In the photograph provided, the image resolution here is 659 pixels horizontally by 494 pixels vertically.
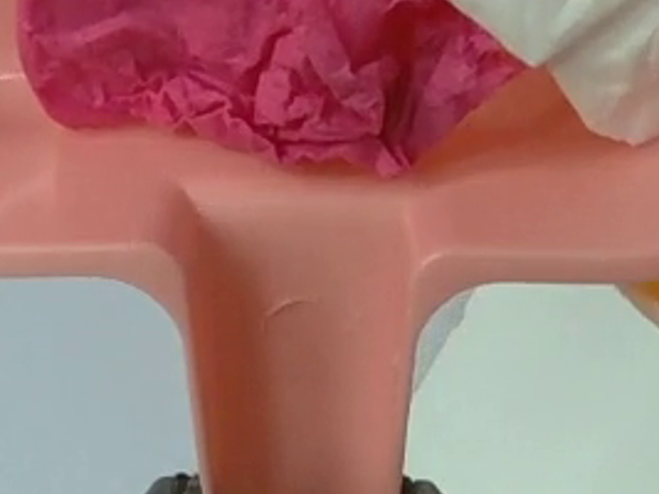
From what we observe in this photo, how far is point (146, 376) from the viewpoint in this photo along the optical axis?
1.623ft

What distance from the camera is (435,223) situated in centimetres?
11.9

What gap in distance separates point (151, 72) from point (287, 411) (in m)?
0.041

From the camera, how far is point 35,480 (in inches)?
19.32

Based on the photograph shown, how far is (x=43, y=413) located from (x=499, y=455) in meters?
0.214

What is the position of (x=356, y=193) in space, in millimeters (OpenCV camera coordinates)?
(4, -6, 121)

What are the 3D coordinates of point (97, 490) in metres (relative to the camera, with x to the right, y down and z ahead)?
(-0.109, 0.117, 0.504)

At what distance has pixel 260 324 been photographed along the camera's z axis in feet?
0.396

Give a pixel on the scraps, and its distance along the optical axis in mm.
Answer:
(228, 6), 122 mm

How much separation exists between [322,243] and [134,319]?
37.5 centimetres

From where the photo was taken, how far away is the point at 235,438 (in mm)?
124

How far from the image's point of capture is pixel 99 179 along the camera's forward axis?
0.122 metres

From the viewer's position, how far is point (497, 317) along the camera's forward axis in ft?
1.782

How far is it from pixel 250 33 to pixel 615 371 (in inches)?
14.68

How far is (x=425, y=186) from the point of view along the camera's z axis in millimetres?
124
